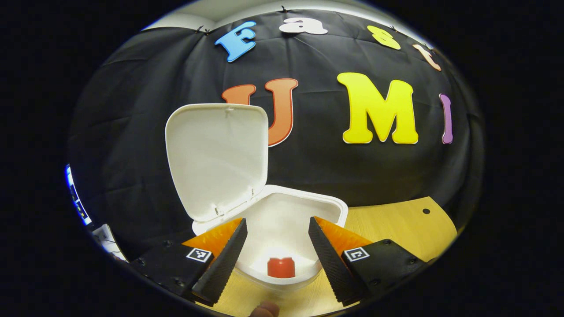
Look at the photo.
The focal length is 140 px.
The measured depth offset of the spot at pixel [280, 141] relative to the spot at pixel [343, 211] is 30.2 cm.
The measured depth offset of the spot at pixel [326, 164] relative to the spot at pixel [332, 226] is 36.6 cm.
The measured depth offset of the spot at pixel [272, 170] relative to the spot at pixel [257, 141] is 26.7 cm.
